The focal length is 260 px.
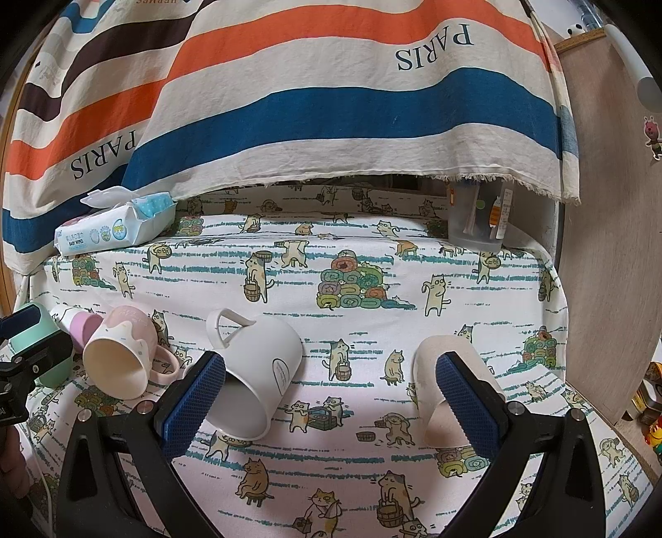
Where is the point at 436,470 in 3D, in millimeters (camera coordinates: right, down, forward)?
(87, 158, 152)

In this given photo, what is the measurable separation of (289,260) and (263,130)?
0.521 feet

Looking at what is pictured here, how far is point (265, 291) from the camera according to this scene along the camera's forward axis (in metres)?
0.264

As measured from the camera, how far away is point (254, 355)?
7.91 inches

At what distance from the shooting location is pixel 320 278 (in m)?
0.263

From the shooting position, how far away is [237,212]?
38.7 centimetres

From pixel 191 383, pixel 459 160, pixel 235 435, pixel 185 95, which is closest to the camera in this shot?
pixel 191 383

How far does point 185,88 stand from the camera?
22.7 cm

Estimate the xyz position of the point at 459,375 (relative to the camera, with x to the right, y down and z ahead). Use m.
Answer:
(0.050, 0.038, 0.085)

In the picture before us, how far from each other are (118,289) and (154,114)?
251mm

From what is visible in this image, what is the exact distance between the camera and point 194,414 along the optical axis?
74 mm

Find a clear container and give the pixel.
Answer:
(478, 219)

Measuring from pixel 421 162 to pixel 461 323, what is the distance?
20.2 cm

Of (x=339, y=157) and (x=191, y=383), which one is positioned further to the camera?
(x=339, y=157)

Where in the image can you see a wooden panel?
(608, 231)

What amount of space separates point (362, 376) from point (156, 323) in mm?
275

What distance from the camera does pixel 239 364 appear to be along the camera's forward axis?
0.586ft

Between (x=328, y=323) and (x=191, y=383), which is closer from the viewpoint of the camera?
(x=191, y=383)

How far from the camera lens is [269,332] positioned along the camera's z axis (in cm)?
24.9

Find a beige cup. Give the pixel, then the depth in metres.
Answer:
[429, 369], 0.215 metres
